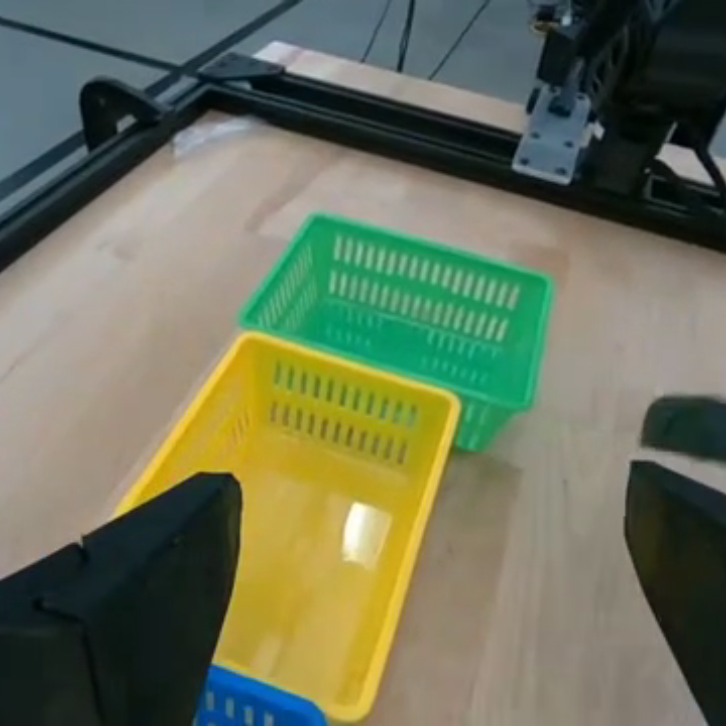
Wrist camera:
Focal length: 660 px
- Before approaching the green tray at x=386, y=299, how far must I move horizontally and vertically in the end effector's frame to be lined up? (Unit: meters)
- 0.001 m to the left, then 0.045 m down
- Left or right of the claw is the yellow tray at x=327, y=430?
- Left
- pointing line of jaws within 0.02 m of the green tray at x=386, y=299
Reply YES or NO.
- NO
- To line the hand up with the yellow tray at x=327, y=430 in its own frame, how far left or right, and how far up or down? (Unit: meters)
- 0.033 m to the left, then 0.091 m down
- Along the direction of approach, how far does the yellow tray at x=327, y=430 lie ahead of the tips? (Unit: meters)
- Roughly 0.213 m
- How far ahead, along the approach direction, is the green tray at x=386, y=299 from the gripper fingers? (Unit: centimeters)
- Roughly 31.2 cm
